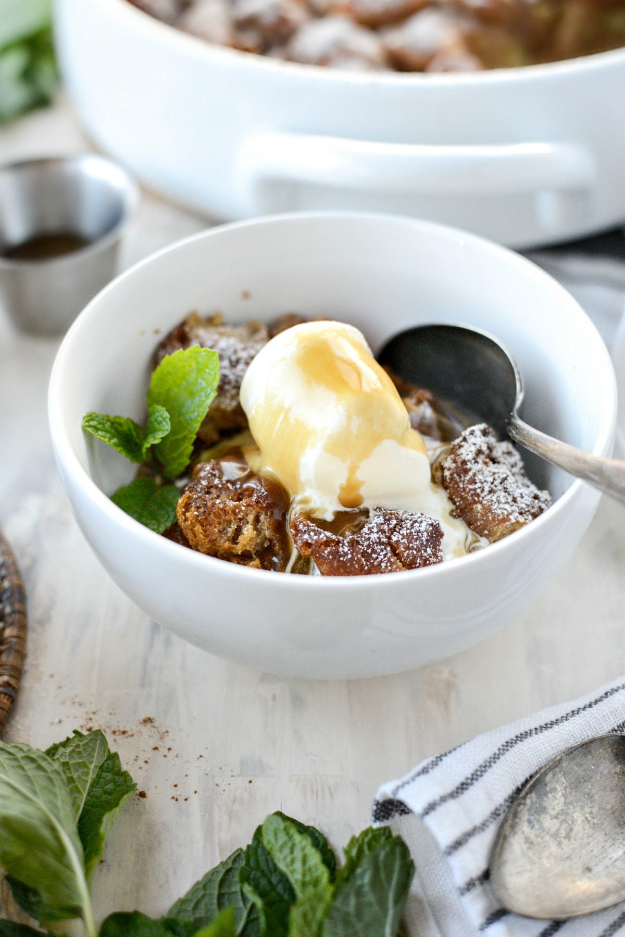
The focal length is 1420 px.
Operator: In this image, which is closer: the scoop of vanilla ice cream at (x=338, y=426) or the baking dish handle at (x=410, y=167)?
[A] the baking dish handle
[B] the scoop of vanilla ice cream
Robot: [B] the scoop of vanilla ice cream
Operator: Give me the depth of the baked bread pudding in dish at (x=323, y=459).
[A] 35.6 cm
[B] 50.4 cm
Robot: [A] 35.6 cm
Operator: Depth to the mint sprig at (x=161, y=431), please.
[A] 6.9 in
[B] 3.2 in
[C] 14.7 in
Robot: [C] 14.7 in
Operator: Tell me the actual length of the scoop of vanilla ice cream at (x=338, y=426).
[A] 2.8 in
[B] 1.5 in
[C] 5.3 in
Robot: [A] 2.8 in
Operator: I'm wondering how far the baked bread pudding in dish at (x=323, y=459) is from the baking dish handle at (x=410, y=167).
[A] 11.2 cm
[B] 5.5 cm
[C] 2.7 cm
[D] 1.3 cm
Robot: [A] 11.2 cm
